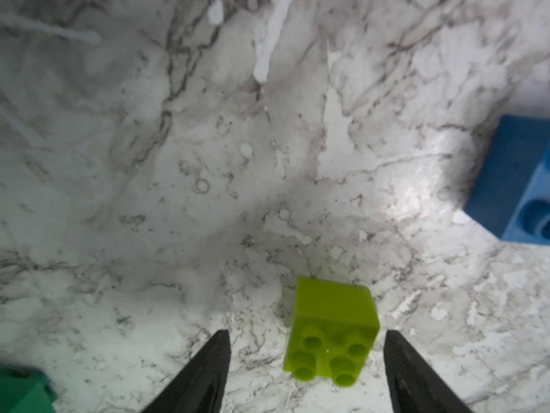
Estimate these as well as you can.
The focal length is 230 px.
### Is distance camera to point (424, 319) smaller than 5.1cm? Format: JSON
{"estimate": false}

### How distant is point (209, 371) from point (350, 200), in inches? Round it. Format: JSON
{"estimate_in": 3}

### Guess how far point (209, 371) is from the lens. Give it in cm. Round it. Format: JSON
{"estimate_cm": 8}

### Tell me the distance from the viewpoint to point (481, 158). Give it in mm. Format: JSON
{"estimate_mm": 68}

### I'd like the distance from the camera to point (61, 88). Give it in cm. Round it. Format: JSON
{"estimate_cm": 8}

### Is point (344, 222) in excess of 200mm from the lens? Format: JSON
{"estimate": false}

